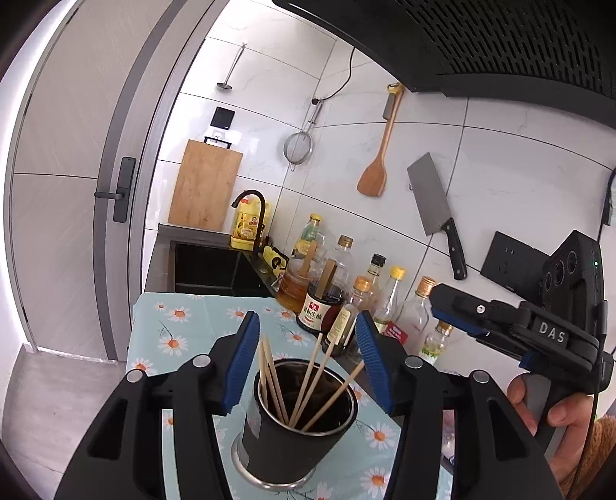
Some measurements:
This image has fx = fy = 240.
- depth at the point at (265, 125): 36.6 in
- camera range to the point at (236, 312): 22.5 in
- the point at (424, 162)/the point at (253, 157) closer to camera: The point at (424, 162)
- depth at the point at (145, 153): 28.8 in
